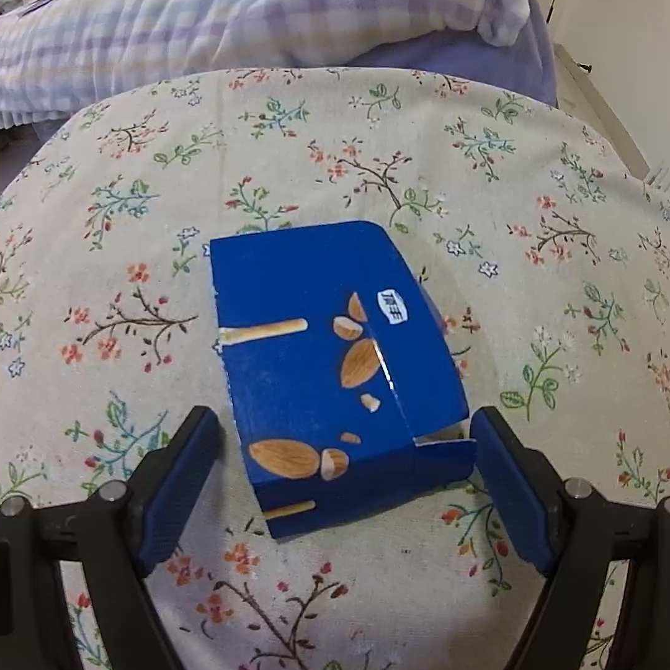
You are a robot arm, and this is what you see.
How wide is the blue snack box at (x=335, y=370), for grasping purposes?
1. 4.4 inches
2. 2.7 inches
2
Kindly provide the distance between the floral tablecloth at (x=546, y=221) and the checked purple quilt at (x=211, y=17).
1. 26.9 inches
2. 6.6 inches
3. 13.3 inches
3
